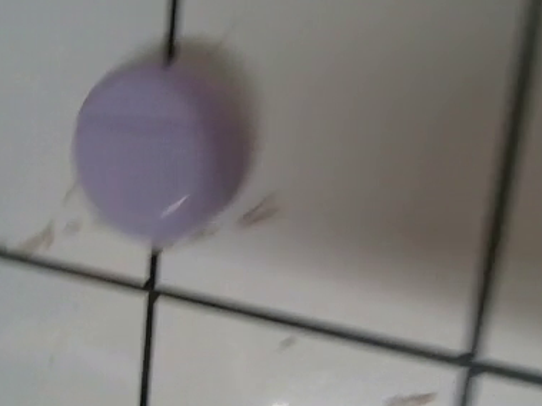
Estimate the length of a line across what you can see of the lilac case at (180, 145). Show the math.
Real span ≈ 5.2 cm
Edge pixels: (73, 163), (254, 133)
Span in pixels = √((254 - 73)² + (163 - 133)²) = 183 px
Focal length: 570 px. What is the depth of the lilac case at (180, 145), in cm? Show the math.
Depth = focal length × real span / span in pixels = 570 × 5.2 / 183 = 16.2 cm
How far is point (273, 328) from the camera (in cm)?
16.6
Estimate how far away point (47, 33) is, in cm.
18.1
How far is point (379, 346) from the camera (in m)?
0.155
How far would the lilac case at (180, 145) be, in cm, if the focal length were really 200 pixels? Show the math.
Depth = focal length × real span / span in pixels = 200 × 5.2 / 183 = 5.7 cm
